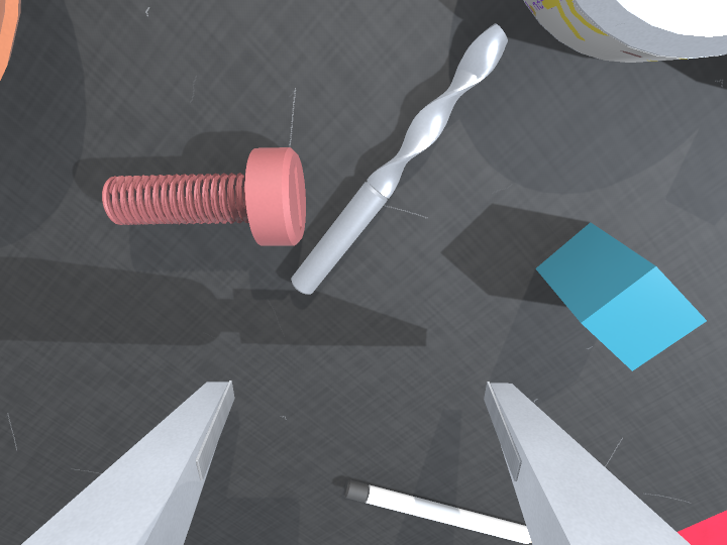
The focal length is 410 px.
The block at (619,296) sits 11.6 cm from the camera.
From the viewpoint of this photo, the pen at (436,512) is 20.5 cm away.
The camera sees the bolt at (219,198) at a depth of 12.4 cm.
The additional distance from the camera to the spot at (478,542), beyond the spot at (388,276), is 6.6 cm.
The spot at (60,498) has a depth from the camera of 22.0 cm.
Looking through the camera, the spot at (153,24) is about 12.5 cm away.
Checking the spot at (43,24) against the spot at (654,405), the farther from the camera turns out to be the spot at (654,405).
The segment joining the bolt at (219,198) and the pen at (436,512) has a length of 18.1 cm.
